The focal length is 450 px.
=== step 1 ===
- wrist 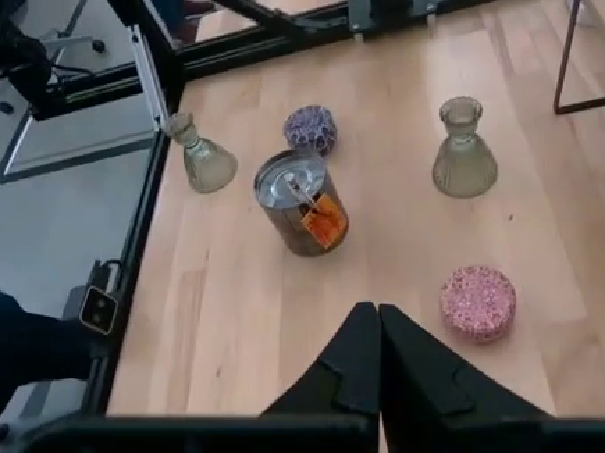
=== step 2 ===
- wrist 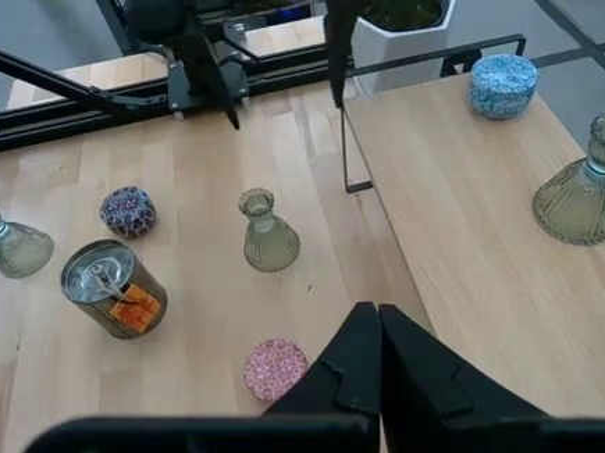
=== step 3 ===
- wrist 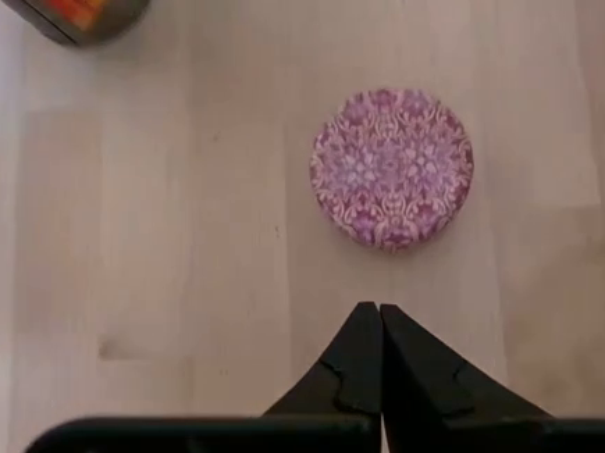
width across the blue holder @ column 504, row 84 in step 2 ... 60 millimetres
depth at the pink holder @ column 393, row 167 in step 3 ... 170 millimetres
